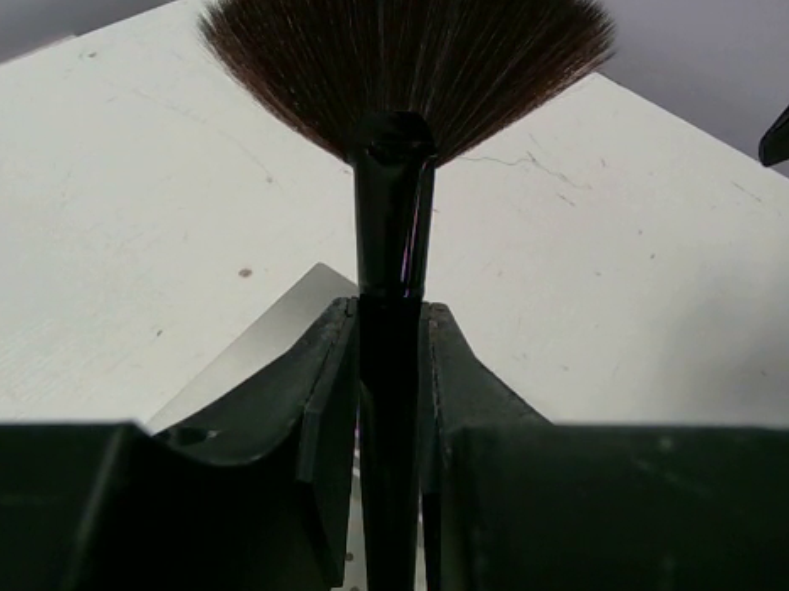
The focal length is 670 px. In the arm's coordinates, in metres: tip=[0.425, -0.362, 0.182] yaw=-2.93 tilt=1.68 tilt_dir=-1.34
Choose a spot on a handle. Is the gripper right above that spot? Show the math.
Handle: at (391, 340)
Spot straight below the gripper: (390, 317)
Offset right in the image ≈ -0.002 m
Offset up in the image ≈ -0.013 m
Image right, in the arm's axes = (cos(yaw), sin(yaw)) = (cos(-2.93), sin(-2.93)) = (-0.978, -0.210)
Image up, in the arm's axes = (-sin(yaw), cos(yaw)) = (0.210, -0.978)
Move = offset right × image right + offset up × image up = -0.002 × (-0.978, -0.210) + (-0.013) × (0.210, -0.978) = (-0.001, 0.013) m
Target = tip + move = (0.425, -0.362) + (-0.001, 0.013) = (0.424, -0.349) m
Length of the move = √((-0.001)² + 0.013²) = 0.013 m
Lined up (within 0.02 m)? 0.013 < 0.02, so yes
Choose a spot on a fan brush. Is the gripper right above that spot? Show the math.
Fan brush: at (404, 34)
Spot straight below the gripper: (390, 317)
Offset right in the image ≈ -0.011 m (measured in the arm's xy plane; from this camera angle, the point appears right of the landing spot)
Offset up in the image ≈ 0.026 m
Image right, in the arm's axes = (cos(yaw), sin(yaw)) = (cos(-2.93), sin(-2.93)) = (-0.978, -0.210)
Image up, in the arm's axes = (-sin(yaw), cos(yaw)) = (0.210, -0.978)
Move = offset right × image right + offset up × image up = -0.011 × (-0.978, -0.210) + 0.026 × (0.210, -0.978) = (0.016, -0.023) m
Target = tip + move = (0.425, -0.362) + (0.016, -0.023) = (0.441, -0.385) m
Length of the move = √(0.016² + (-0.023)²) = 0.028 m
Lined up (within 0.02 m)? 0.028 ≥ 0.02, so no
